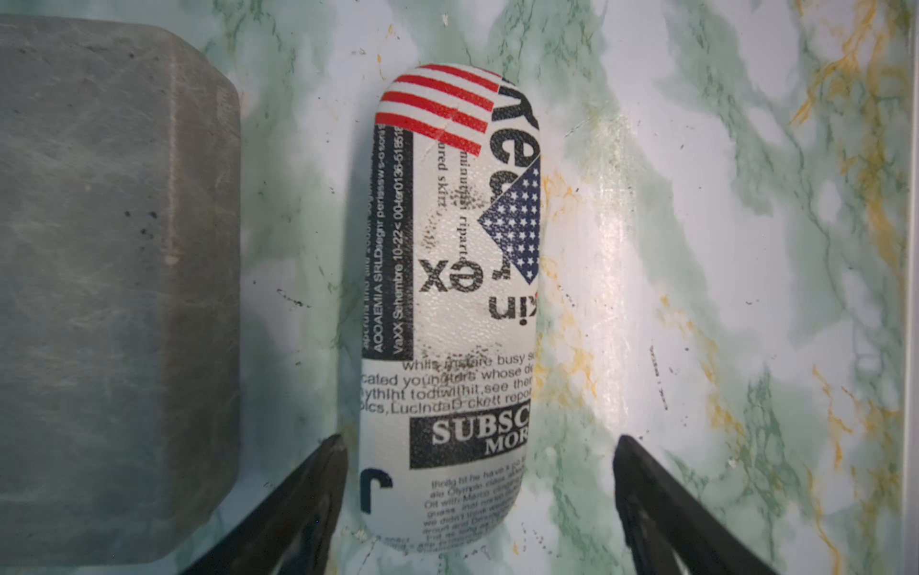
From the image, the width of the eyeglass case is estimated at 2 inches.
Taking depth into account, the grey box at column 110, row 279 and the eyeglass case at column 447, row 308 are 4 inches apart.
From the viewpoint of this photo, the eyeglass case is 4 inches away.
